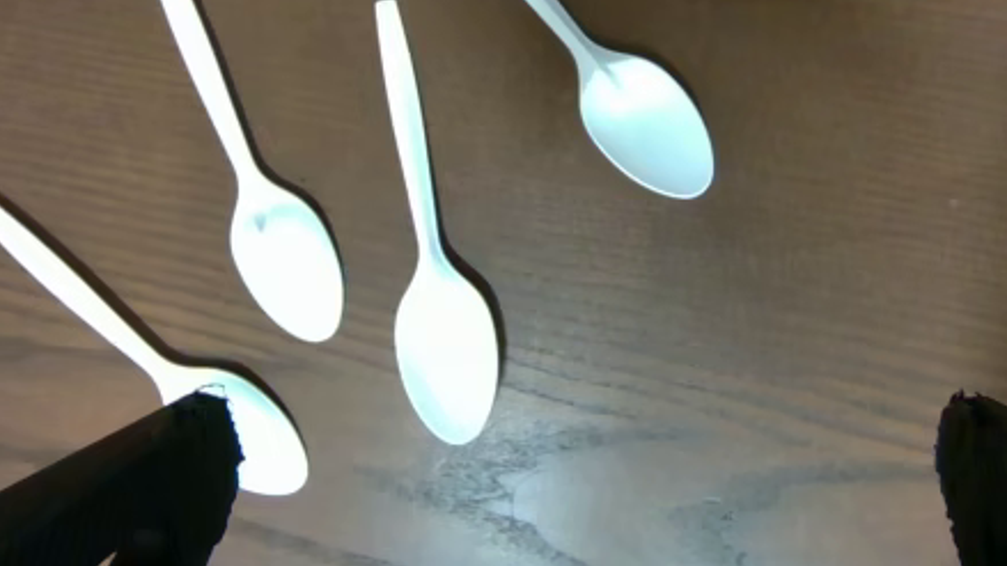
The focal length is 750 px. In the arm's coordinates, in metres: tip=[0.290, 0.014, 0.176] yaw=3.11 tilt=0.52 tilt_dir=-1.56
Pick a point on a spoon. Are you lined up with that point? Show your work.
Spoon: at (285, 255)
Going straight down, the gripper lands at: (588, 292)
Offset right in the image ≈ -0.115 m
Offset up in the image ≈ 0.012 m
Image right, in the arm's axes = (cos(yaw), sin(yaw)) = (cos(3.11), sin(3.11)) = (-1.000, 0.032)
Image up, in the arm's axes = (-sin(yaw), cos(yaw)) = (-0.032, -1.000)
Move = offset right × image right + offset up × image up = -0.115 × (-1.000, 0.032) + 0.012 × (-0.032, -1.000) = (0.115, -0.016) m
New position = tip + move = (0.290, 0.014) + (0.115, -0.016) = (0.405, -0.002) m
Distance to move = √(0.115² + (-0.016)²) = 0.116 m
Lined up (within 0.02 m)? 0.116 ≥ 0.02, so no
